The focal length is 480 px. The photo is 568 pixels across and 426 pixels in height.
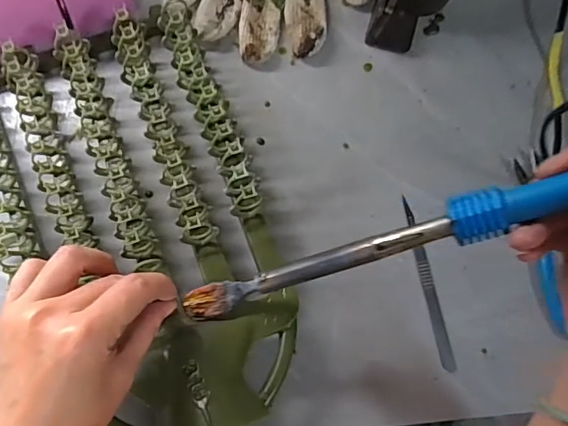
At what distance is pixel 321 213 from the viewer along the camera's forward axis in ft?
1.354

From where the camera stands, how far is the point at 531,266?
16.98 inches

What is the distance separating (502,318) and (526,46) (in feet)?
0.801

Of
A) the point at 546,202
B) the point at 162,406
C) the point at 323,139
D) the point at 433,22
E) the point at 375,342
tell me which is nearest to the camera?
the point at 546,202

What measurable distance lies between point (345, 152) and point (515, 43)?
18.8 centimetres

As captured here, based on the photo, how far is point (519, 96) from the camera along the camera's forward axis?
0.483 meters

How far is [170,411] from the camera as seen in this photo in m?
0.290

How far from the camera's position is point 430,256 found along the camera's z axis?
1.364ft

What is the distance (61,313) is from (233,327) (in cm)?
12.4

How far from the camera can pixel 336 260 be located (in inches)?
11.77

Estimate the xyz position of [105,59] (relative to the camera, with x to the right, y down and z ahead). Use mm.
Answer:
(-154, -128, 421)

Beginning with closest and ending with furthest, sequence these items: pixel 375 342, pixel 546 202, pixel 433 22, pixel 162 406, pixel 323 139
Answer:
pixel 546 202 < pixel 162 406 < pixel 375 342 < pixel 323 139 < pixel 433 22

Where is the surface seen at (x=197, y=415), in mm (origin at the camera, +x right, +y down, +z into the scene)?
(-54, 127, 280)

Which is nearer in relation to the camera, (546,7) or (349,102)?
(349,102)

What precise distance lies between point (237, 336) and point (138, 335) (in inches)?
2.83

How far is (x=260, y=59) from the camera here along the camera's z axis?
16.90 inches

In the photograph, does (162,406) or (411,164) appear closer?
(162,406)

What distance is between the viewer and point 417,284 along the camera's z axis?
0.409 meters

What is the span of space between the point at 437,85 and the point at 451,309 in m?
0.194

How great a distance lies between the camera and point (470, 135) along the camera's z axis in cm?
46.4

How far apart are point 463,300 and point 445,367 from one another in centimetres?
5.7

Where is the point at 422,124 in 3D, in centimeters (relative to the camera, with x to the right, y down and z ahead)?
(11.3, -6.9, 45.3)

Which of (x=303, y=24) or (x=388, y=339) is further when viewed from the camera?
(x=303, y=24)
